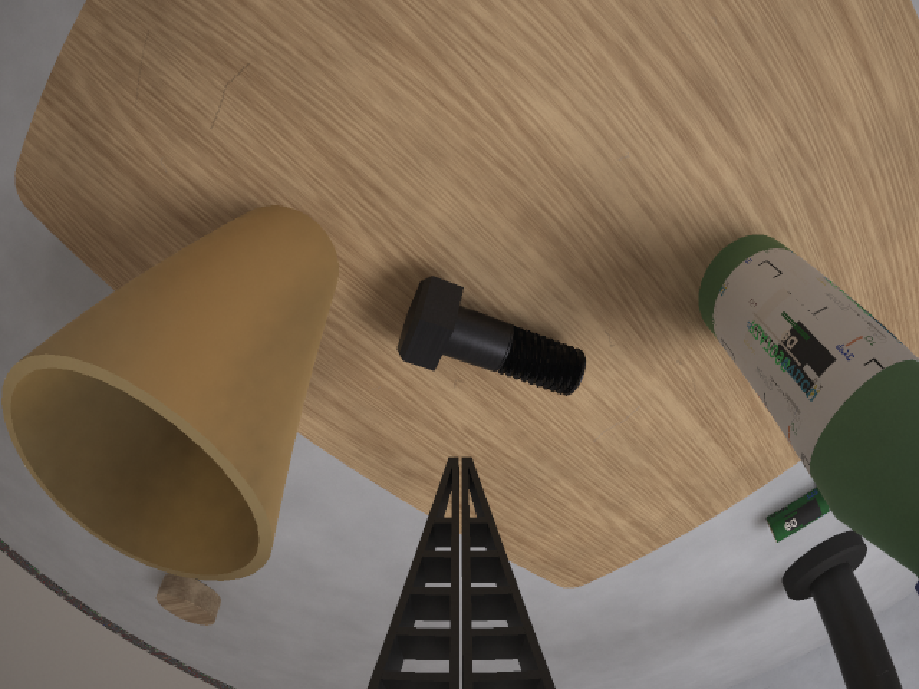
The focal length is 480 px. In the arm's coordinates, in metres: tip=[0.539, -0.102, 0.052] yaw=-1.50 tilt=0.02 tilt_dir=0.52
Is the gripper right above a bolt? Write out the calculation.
Bolt: at (483, 340)
Where the gripper would land: (461, 341)
Gap right in the image ≈ 0.007 m
Gap up in the image ≈ 0.016 m
Image right, in the arm's axes = (cos(yaw), sin(yaw)) = (cos(-1.50), sin(-1.50)) = (0.071, -0.997)
Image up, in the arm's axes = (-sin(yaw), cos(yaw)) = (0.997, 0.071)
Move = gap right × image right + gap up × image up = 0.007 × (0.071, -0.997) + 0.016 × (0.997, 0.071) = (0.016, -0.006) m
Goal = tip + move = (0.539, -0.102) + (0.016, -0.006) = (0.555, -0.108) m
Length of the move = √(0.016² + (-0.006)²) = 0.017 m
Lined up (within 0.02 m)? 0.017 < 0.02, so yes
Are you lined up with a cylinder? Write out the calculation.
Cylinder: at (188, 599)
Where the gripper would land: (461, 341)
Gap right in the image ≈ -0.227 m
Gap up in the image ≈ -0.241 m
Image right, in the arm's axes = (cos(yaw), sin(yaw)) = (cos(-1.50), sin(-1.50)) = (0.071, -0.997)
Image up, in the arm's axes = (-sin(yaw), cos(yaw)) = (0.997, 0.071)
Move = gap right × image right + gap up × image up = -0.227 × (0.071, -0.997) + (-0.241) × (0.997, 0.071) = (-0.256, 0.209) m
Goal = tip + move = (0.539, -0.102) + (-0.256, 0.209) = (0.283, 0.107) m
Length of the move = √((-0.256)² + 0.209²) = 0.330 m
Lined up (within 0.02 m)? 0.330 ≥ 0.02, so no
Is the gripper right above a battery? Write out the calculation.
Battery: at (797, 514)
Where the gripper would land: (461, 341)
Gap right in the image ≈ 0.230 m
Gap up in the image ≈ -0.131 m
Image right, in the arm's axes = (cos(yaw), sin(yaw)) = (cos(-1.50), sin(-1.50)) = (0.071, -0.997)
Image up, in the arm's axes = (-sin(yaw), cos(yaw)) = (0.997, 0.071)
Move = gap right × image right + gap up × image up = 0.230 × (0.071, -0.997) + (-0.131) × (0.997, 0.071) = (-0.114, -0.239) m
Goal = tip + move = (0.539, -0.102) + (-0.114, -0.239) = (0.425, -0.341) m
Length of the move = √((-0.114)² + (-0.239)²) = 0.265 m
Lined up (within 0.02 m)? 0.265 ≥ 0.02, so no
